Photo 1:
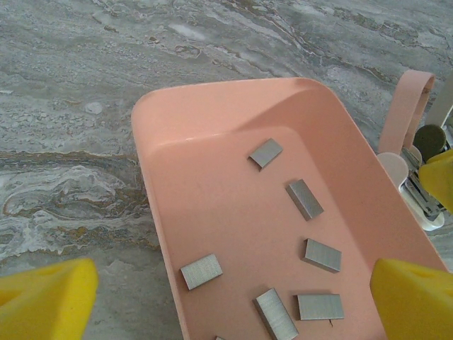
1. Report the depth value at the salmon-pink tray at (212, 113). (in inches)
About 6.9in.
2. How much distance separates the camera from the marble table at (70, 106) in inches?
About 7.1in from the camera.
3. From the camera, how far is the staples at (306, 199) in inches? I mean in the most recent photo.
The camera is 7.2in from the staples at (306, 199).
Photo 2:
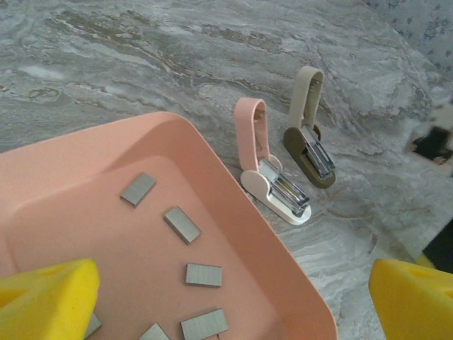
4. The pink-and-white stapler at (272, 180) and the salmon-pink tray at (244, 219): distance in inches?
Somewhere around 2.1in.
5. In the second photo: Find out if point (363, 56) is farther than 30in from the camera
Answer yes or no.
no
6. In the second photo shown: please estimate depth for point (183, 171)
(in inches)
About 8.6in from the camera.
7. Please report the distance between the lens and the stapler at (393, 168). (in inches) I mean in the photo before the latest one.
Its depth is about 7.6in.
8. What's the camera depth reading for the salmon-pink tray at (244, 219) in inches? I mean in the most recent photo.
About 7.2in from the camera.
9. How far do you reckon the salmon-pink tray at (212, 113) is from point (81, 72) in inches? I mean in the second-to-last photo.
About 4.0in.
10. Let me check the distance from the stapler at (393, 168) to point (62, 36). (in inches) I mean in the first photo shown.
About 10.3in apart.
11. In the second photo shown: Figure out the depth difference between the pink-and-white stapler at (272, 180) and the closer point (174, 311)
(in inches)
2.2in.
